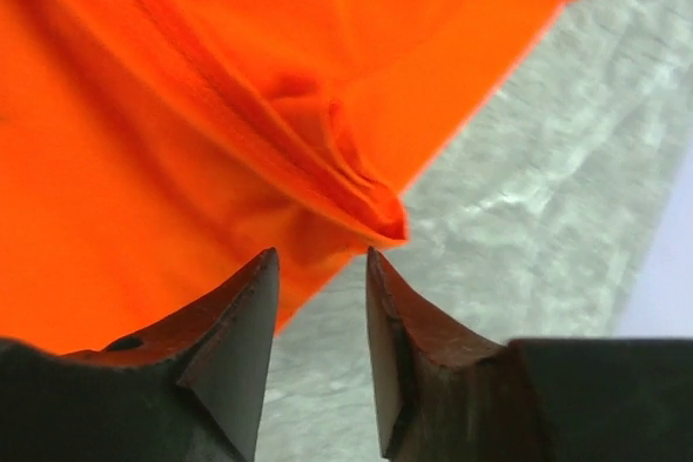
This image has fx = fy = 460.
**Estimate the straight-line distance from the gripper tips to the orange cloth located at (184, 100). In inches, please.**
2.8 inches

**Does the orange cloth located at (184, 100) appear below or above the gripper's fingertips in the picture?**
above

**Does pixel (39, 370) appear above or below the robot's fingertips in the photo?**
below

